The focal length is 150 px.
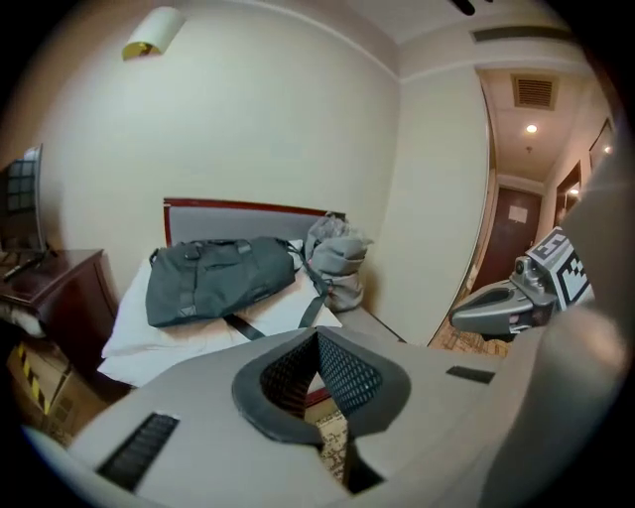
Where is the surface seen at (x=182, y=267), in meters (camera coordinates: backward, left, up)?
(-0.384, 0.414, -0.045)

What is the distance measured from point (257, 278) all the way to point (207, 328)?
221mm

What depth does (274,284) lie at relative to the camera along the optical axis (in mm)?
416

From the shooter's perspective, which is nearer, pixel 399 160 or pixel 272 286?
pixel 272 286

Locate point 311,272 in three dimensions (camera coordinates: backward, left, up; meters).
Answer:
(-0.591, 0.010, -0.077)

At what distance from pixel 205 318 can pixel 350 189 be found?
94.1 cm

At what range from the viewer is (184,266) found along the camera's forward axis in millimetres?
392

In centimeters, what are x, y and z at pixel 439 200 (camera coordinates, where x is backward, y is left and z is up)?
(-76.6, -80.1, 33.3)

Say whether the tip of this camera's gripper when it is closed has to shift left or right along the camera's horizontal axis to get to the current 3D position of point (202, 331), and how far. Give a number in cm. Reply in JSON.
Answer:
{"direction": "left", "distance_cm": 32.9}

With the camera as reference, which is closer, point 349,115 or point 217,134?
point 217,134

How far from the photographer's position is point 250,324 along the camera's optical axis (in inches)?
16.69

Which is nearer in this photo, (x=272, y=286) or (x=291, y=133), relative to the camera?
(x=272, y=286)

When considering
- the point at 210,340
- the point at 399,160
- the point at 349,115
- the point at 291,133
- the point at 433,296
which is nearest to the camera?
the point at 210,340

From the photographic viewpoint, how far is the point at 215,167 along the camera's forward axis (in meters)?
0.512

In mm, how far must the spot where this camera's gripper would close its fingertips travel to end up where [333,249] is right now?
464

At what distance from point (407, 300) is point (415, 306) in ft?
0.239

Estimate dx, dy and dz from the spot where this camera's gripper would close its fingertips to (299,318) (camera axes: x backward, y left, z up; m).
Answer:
(-0.316, 0.051, -0.144)

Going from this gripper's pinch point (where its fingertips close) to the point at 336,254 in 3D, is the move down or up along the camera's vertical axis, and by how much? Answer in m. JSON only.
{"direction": "up", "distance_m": 0.048}

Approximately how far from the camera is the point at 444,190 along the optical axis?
2.394 feet

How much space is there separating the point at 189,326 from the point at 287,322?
296 mm

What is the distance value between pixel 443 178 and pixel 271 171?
1026mm

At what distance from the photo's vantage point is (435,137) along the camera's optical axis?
70.0 cm

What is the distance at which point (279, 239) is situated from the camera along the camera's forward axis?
25.34 inches

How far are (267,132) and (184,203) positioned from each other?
0.475 meters

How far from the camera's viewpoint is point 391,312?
42.74 inches

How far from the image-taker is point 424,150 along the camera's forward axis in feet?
2.594

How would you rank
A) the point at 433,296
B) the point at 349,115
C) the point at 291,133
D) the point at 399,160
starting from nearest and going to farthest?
the point at 291,133, the point at 349,115, the point at 433,296, the point at 399,160
